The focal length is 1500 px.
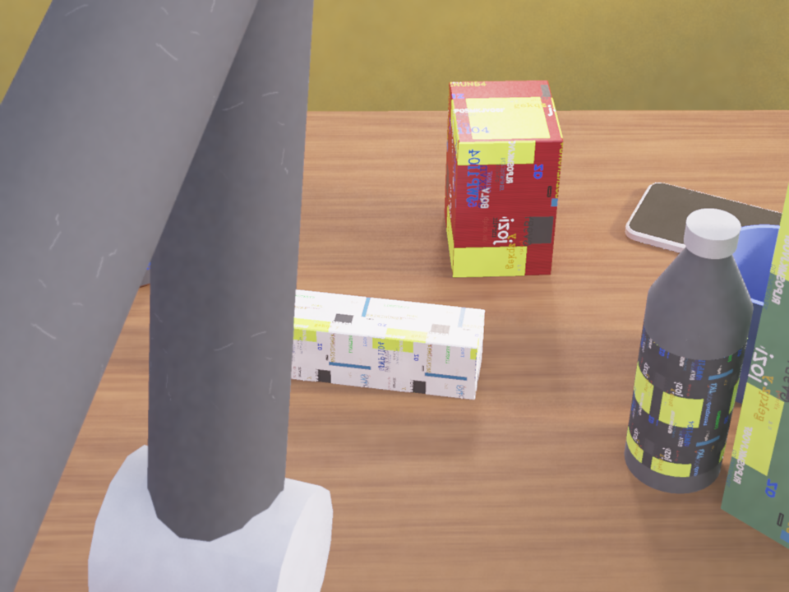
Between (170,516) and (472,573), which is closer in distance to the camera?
(170,516)

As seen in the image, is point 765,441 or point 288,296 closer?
point 288,296

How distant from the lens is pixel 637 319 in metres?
1.06

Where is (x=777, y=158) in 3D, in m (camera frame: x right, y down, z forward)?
(0.313, -0.112, 1.227)

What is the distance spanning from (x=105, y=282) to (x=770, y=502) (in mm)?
561

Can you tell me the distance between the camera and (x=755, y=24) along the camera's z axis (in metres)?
1.59

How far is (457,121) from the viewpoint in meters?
1.05

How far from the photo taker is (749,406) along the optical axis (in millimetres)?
863

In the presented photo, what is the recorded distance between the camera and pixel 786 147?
4.066ft

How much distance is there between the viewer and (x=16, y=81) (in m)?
0.46

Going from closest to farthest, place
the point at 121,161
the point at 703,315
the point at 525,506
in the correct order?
1. the point at 121,161
2. the point at 703,315
3. the point at 525,506

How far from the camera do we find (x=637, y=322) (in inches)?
41.76

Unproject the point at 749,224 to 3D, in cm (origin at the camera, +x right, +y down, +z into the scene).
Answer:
(27.0, -5.4, 114.0)

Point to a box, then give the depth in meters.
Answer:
(387, 344), 0.978 meters

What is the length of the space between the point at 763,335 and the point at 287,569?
32.7cm

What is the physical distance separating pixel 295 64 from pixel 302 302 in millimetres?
446

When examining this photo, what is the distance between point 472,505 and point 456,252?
0.23 meters

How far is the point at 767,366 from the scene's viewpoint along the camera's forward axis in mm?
839
